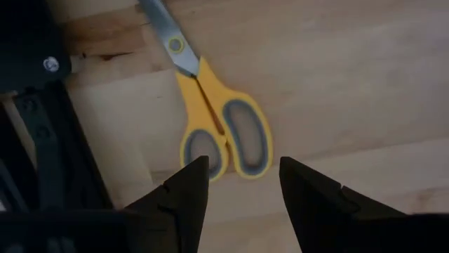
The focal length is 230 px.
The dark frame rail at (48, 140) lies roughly 148mm from the fingertips.
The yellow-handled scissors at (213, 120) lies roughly 71mm from the fingertips.
